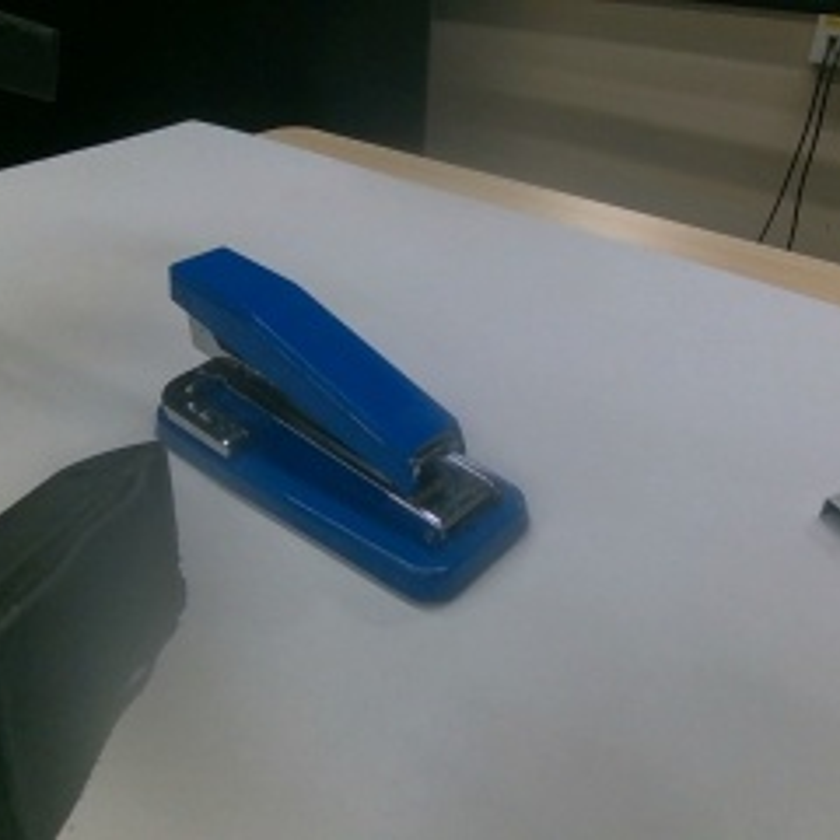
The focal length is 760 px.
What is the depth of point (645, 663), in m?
0.195
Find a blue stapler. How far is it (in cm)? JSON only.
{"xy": [299, 418], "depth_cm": 23.8}
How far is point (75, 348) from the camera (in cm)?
31.8
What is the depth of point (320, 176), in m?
0.499
